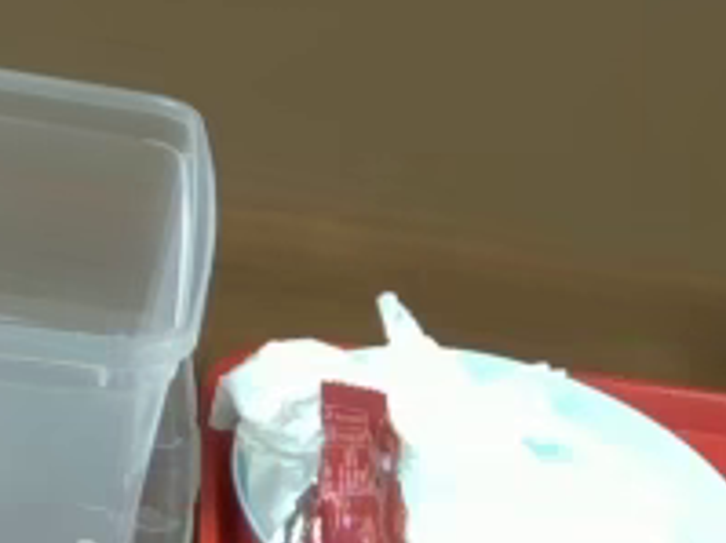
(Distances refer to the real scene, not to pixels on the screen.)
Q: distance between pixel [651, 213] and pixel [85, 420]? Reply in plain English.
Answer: Estimated: 43.8 centimetres.
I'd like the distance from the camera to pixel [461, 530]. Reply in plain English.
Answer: 36.2 centimetres or so.
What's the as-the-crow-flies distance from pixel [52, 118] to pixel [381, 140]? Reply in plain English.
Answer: Close to 23.1 centimetres.
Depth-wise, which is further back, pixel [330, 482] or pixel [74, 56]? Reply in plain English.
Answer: I'd go with pixel [74, 56].
